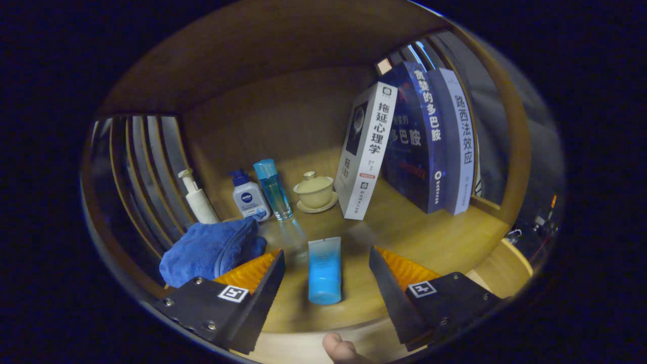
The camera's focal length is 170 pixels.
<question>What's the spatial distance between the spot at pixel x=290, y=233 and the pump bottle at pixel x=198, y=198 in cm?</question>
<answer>20.8cm.</answer>
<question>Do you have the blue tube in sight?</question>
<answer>Yes.</answer>
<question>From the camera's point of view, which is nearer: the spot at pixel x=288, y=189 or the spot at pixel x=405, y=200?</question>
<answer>The spot at pixel x=405, y=200.</answer>
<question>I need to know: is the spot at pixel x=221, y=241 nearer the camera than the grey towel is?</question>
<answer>Grey towel not found.</answer>
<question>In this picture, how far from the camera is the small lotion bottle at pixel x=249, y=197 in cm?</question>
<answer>31.3cm.</answer>
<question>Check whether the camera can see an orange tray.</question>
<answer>No.</answer>
